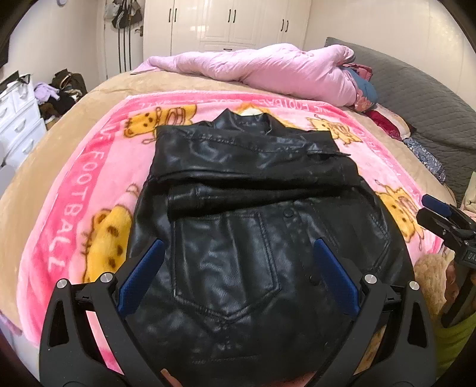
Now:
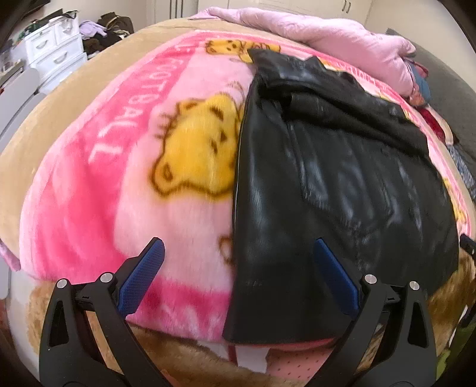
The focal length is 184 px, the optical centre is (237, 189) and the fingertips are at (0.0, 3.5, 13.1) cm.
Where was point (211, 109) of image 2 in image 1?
[108, 229]
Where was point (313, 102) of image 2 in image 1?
[192, 196]
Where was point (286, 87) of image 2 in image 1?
[172, 181]
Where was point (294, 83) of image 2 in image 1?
[178, 175]
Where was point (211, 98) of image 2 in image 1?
[113, 210]
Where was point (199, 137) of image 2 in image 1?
[101, 258]
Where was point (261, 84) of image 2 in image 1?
[152, 182]
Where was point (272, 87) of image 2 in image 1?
[162, 182]
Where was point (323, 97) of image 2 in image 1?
[207, 182]
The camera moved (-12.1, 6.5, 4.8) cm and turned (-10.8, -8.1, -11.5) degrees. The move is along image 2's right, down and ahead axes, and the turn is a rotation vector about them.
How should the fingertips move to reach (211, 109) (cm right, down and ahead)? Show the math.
Match in image 1: (108, 229)
Lens distortion: too large to triangulate
Depth by eye ≈ 17.9 cm
Right of the camera ≈ -2.7 cm
Down from the camera ≈ -8.4 cm
From the fingertips = (right, down, depth) - fingertips = (-2.7, -8.4, 17.9) - (0.0, 3.5, 13.1) = (-2.7, -11.9, 4.8) cm
Between the fingers? no
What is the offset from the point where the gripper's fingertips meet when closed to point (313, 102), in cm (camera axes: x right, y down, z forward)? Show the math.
Match in image 1: (192, 196)
Lens distortion: too large to triangulate
Depth by eye ≈ 20.5 cm
Right of the camera ≈ 9.8 cm
Down from the camera ≈ -11.3 cm
From the fingertips = (right, down, depth) - fingertips = (9.8, -11.3, 20.5) - (0.0, 3.5, 13.1) = (9.8, -14.8, 7.4) cm
Between the fingers? no
